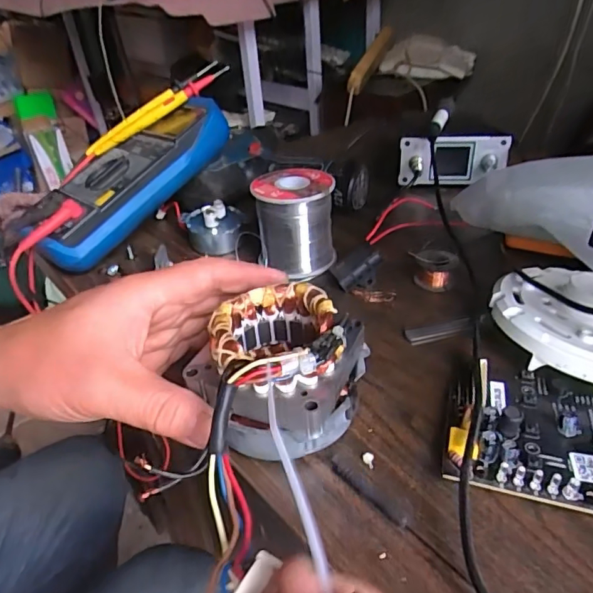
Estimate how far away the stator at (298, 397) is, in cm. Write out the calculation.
Edge pixels: (183, 372), (365, 370)
True span ~ 8.9 cm
Span in the image = sqrt((365 - 183)**2 + (372 - 370)**2) = 182 px
Focal length ~ 490 px
Distance = focal length * true span / span in the image = 490 * 8.9 / 182 = 24.0 cm
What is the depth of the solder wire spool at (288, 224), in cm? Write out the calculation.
Edge pixels: (293, 167), (293, 280)
True span ~ 8.7 cm
Span in the image = 280 - 167 = 113 px
Distance = focal length * true span / span in the image = 490 * 8.7 / 113 = 37.7 cm
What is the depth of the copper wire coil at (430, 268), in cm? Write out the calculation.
Edge pixels: (410, 255), (457, 256)
True span ~ 3.4 cm
Span in the image = sqrt((457 - 410)**2 + (256 - 255)**2) = 47 px
Distance = focal length * true span / span in the image = 490 * 3.4 / 47 = 35.4 cm
